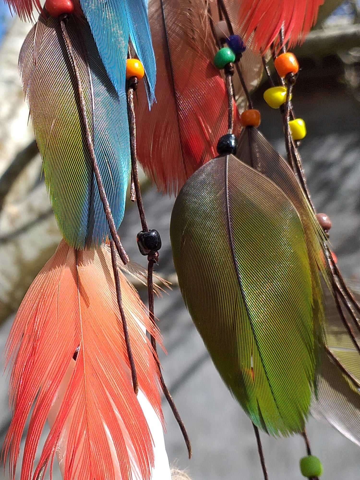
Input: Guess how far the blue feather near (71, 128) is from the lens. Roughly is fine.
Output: 14cm
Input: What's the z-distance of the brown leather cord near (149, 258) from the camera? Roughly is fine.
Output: 14cm
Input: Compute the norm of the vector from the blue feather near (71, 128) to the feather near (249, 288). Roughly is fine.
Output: 6cm
